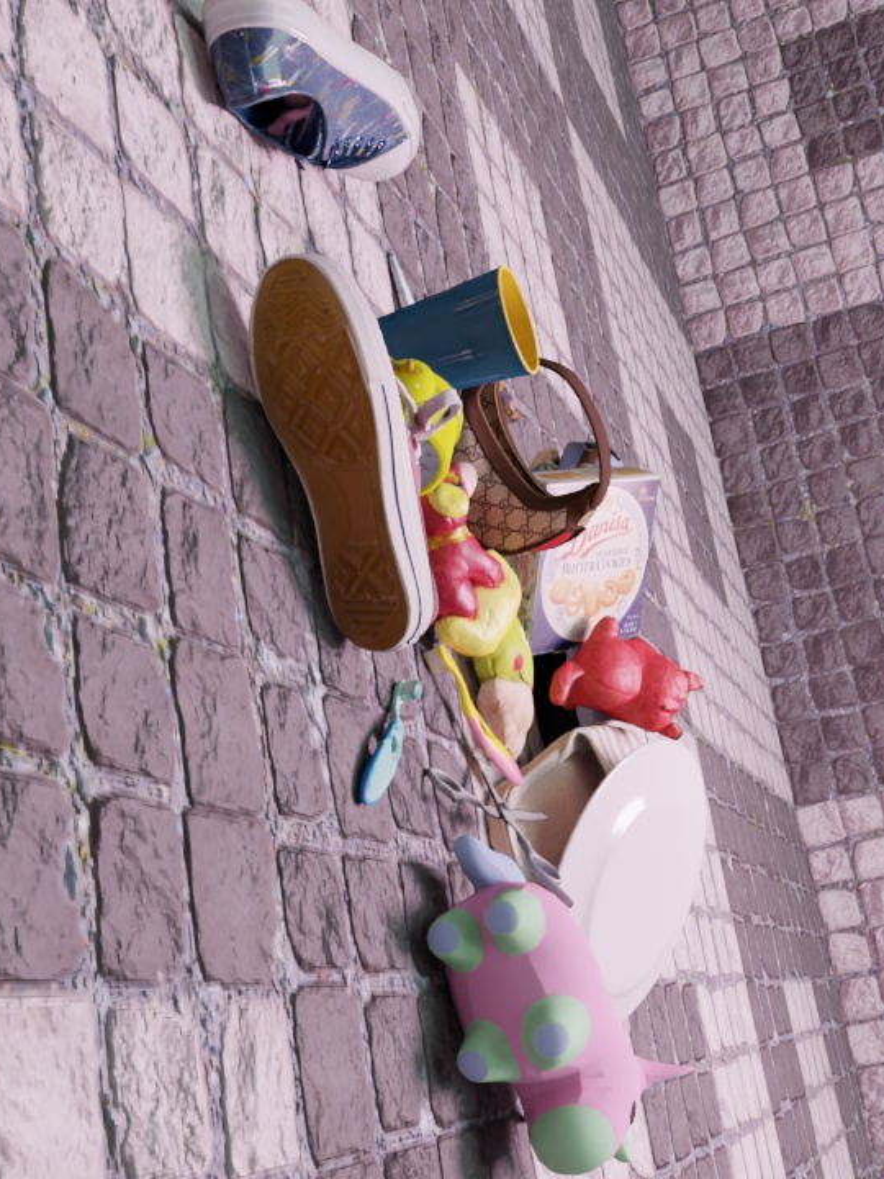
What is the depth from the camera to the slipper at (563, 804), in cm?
119.5
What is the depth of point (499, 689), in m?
1.122
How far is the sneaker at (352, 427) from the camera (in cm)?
90.0
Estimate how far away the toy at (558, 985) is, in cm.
94.9
